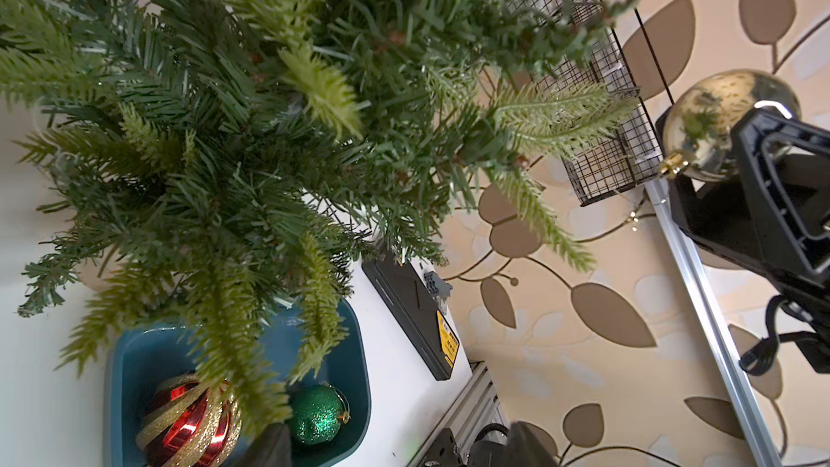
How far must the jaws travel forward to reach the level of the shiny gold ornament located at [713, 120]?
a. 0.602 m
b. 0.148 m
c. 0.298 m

b.

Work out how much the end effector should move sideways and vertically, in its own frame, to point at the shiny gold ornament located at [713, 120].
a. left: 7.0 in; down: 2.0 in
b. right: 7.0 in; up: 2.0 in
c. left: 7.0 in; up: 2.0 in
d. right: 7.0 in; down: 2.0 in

b.

